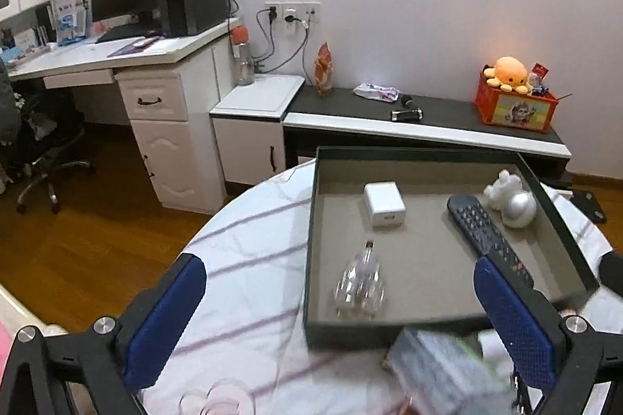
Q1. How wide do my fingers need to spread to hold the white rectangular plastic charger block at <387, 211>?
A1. ~0.043 m

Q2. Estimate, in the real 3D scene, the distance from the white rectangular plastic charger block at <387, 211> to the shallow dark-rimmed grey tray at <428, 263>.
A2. ~0.075 m

